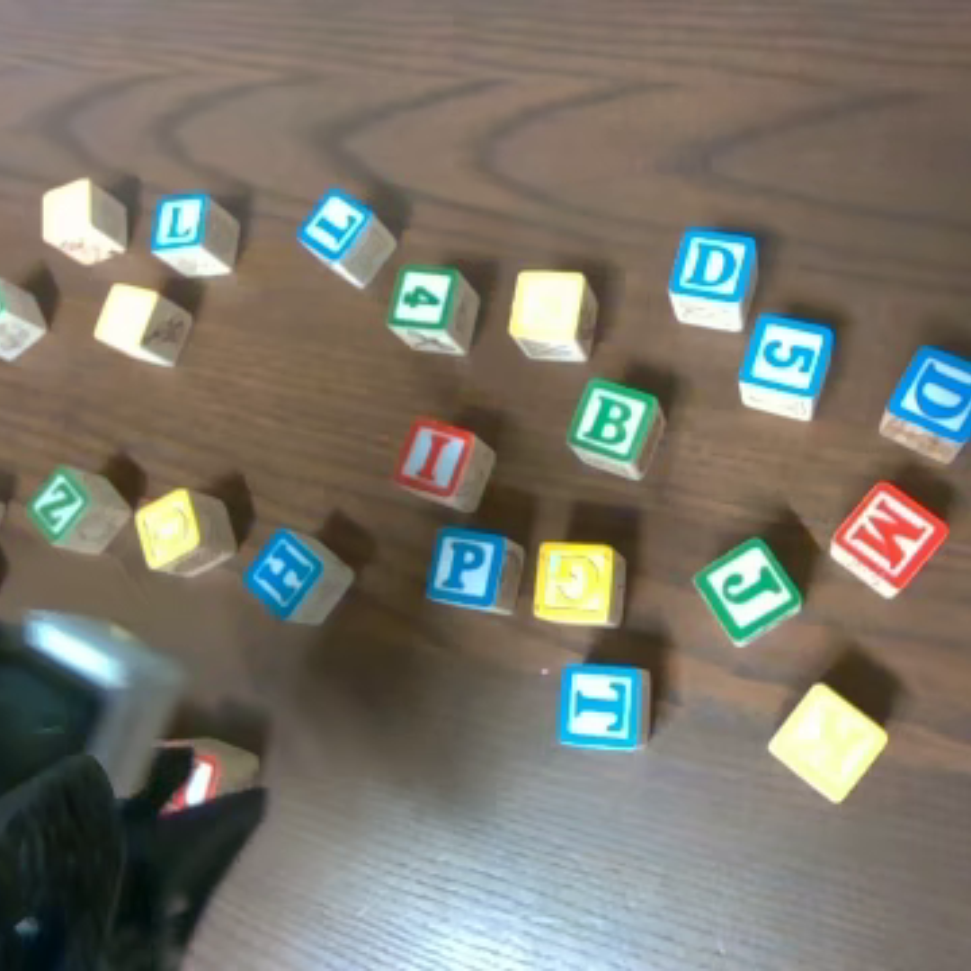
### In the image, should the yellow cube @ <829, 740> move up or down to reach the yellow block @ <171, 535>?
up

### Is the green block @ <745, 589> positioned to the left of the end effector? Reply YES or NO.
NO

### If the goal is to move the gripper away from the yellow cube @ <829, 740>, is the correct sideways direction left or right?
left

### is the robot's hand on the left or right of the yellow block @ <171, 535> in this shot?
right

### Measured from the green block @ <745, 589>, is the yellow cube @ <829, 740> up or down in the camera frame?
down

